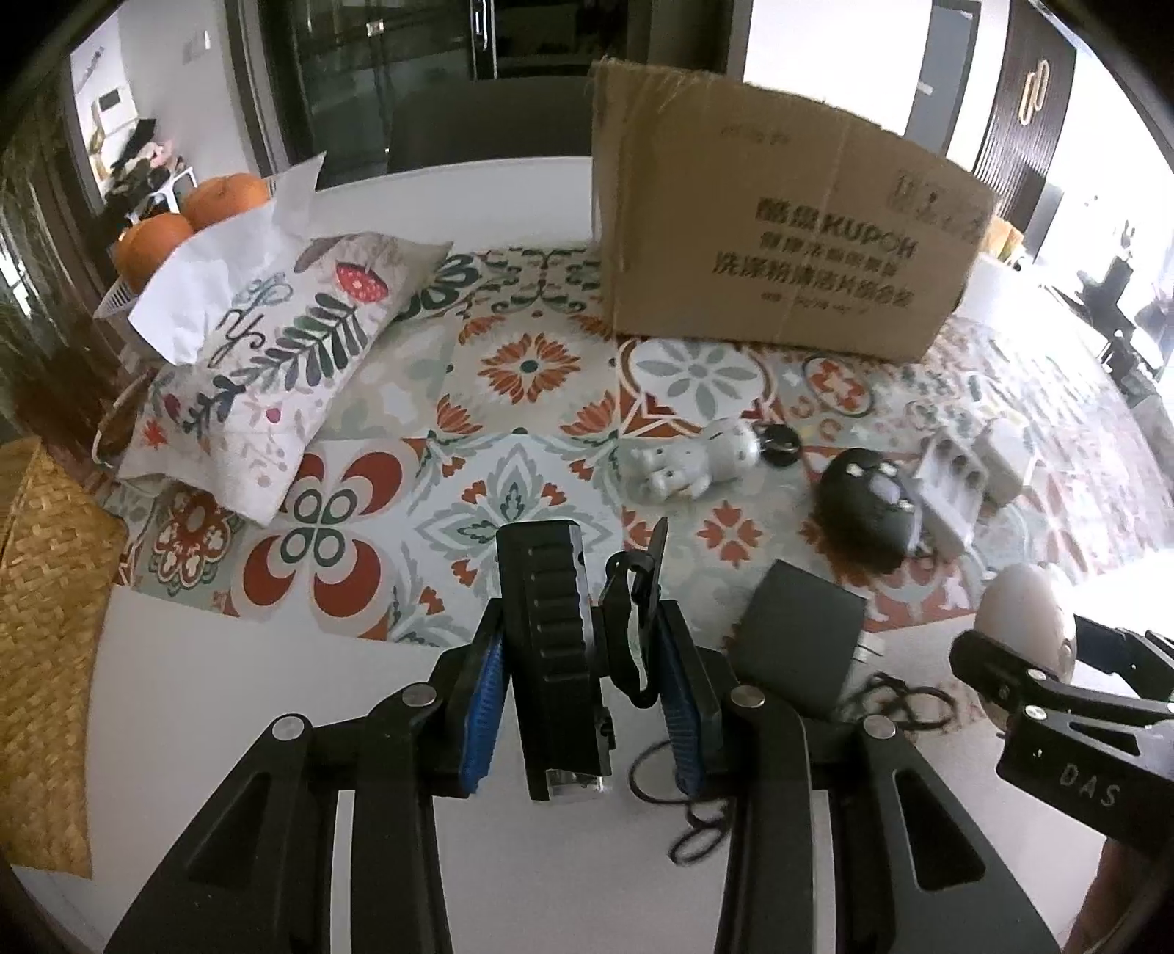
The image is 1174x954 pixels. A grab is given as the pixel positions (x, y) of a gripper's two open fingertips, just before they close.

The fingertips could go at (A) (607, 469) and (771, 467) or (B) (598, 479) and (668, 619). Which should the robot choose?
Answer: A

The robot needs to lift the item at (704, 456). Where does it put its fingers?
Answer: [[675, 432], [718, 517]]

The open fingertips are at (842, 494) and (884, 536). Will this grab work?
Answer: No

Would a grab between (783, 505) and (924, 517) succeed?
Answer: Yes

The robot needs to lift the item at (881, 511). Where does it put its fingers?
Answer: [[809, 457], [914, 575]]

